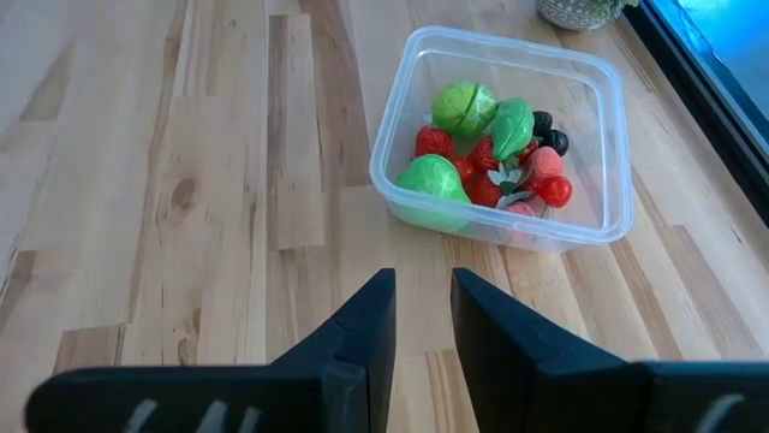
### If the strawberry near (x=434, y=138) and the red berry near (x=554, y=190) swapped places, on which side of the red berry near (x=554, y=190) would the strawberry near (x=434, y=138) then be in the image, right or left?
right

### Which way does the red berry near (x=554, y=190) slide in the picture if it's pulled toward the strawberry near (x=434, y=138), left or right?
left

